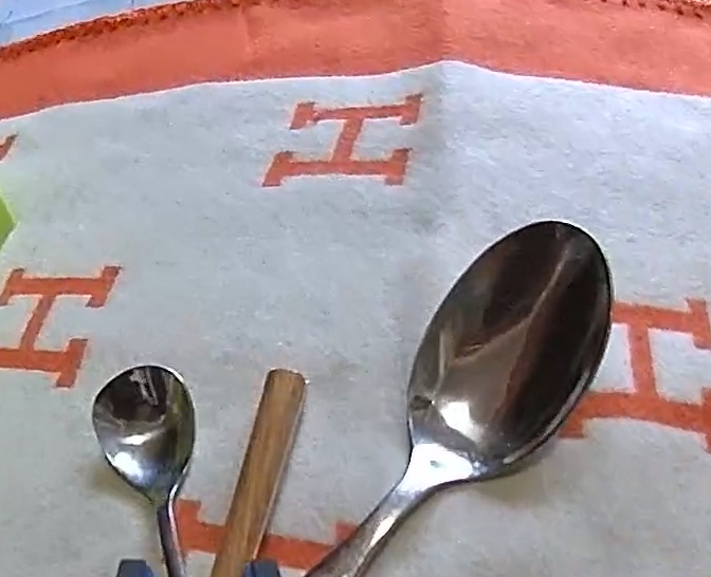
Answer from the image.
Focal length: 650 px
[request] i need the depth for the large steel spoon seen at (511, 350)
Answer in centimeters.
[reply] 14.1 cm from the camera.
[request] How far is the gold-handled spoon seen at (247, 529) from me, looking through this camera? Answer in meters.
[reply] I'd say 0.130 m.
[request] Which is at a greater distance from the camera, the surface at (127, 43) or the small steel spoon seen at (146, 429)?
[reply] I think the surface at (127, 43).
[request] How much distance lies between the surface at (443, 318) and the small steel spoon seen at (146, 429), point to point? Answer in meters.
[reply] It's about 0.077 m.
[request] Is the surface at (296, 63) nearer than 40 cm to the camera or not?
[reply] yes
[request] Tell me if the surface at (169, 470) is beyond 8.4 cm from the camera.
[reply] yes
